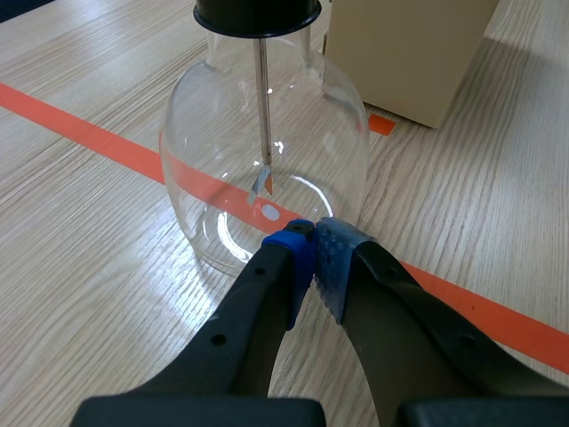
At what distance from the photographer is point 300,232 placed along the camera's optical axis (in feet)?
0.375

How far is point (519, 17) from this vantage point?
37.5cm

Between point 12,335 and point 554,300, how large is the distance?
26.5cm

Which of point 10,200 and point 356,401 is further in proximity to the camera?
point 10,200

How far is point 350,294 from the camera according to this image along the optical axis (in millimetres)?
106

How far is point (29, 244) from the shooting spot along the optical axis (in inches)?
7.55

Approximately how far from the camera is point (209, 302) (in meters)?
0.173

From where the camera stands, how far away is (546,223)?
0.674ft

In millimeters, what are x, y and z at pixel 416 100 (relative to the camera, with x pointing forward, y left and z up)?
(247, -92, 85)

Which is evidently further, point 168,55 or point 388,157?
point 168,55

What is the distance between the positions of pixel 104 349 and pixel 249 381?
0.123m

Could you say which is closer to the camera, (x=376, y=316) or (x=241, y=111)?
(x=376, y=316)

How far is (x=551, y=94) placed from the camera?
0.287m

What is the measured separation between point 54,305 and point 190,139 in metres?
0.115

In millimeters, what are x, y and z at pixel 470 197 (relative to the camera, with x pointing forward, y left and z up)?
(218, -115, 15)

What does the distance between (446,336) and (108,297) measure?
0.161 metres

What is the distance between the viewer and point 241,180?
0.435 feet

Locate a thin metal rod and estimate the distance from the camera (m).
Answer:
(265, 107), 0.117 m
